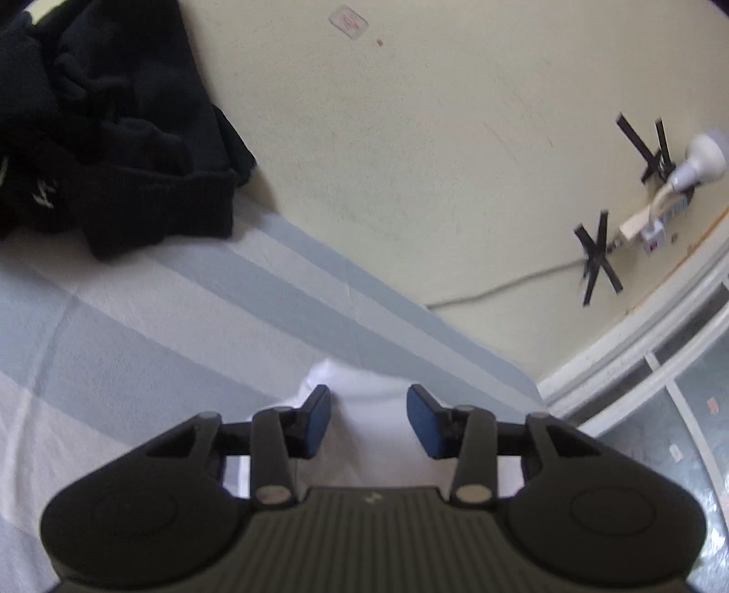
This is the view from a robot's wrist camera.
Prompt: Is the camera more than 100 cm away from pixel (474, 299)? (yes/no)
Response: no

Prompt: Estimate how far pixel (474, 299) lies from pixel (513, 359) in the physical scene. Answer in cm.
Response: 20.1 cm

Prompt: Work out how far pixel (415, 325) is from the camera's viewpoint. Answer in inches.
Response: 16.3 in

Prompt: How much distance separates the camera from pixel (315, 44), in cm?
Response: 24.9 cm

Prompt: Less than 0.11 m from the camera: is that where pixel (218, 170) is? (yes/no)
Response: no

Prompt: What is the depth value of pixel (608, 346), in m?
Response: 0.593 m

